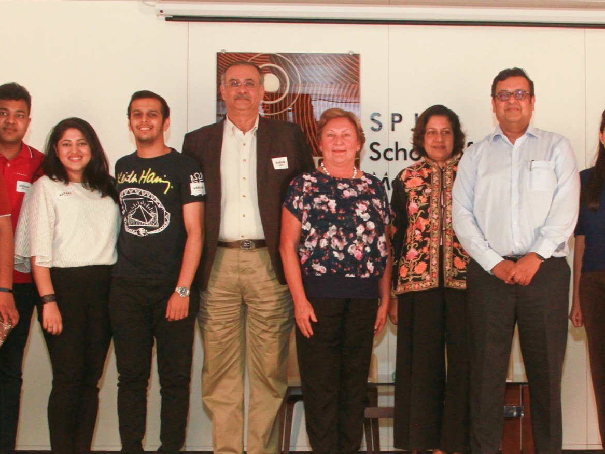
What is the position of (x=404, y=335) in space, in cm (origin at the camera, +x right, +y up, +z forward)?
(43, -46, 347)

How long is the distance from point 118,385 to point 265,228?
2.79 feet

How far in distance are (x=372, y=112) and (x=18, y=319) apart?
218 centimetres

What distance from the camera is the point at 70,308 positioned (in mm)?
3460

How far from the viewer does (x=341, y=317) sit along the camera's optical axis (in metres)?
3.31

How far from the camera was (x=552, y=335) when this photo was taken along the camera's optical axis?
3046 millimetres

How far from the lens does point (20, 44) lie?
16.2ft

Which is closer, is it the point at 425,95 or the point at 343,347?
the point at 343,347

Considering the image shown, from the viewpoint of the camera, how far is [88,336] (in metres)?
3.48

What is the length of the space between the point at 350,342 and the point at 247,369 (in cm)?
129

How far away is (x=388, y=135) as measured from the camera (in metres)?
4.73

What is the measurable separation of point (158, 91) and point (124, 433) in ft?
6.99

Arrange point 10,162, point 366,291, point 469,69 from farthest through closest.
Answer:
point 469,69, point 10,162, point 366,291

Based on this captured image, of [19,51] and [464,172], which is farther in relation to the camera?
[19,51]

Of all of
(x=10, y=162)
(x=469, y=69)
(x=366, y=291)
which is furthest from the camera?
(x=469, y=69)

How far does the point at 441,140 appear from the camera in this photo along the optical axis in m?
3.61

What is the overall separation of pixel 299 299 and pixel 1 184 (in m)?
1.26

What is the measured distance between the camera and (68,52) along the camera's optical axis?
4.92 meters

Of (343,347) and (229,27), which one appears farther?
(229,27)

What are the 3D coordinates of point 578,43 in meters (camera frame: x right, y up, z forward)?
(1.60, 1.07, 4.70)

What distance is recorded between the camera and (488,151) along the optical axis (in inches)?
130

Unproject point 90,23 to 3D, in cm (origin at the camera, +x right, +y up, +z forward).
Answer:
(-116, 113, 493)

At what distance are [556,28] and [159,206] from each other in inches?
103
